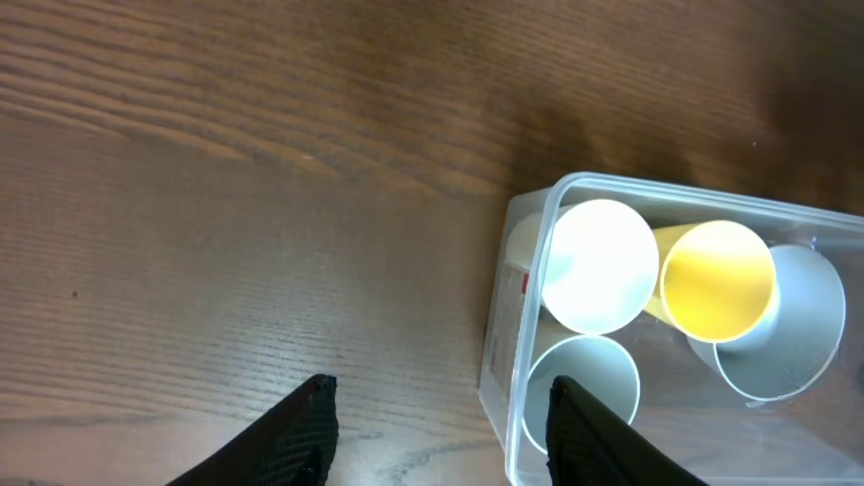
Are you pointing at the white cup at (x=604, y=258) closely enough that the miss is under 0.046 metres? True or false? false
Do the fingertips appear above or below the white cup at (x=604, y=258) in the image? below
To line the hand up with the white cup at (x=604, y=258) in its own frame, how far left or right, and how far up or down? 101 millimetres right, then 51 millimetres down
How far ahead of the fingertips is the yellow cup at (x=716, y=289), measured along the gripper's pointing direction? 177 millimetres
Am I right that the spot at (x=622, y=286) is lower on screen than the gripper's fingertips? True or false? false
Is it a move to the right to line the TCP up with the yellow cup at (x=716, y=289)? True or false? true
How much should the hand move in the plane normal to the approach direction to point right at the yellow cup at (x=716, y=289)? 187 millimetres right, then 83 millimetres down
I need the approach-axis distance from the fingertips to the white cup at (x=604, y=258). 161 millimetres
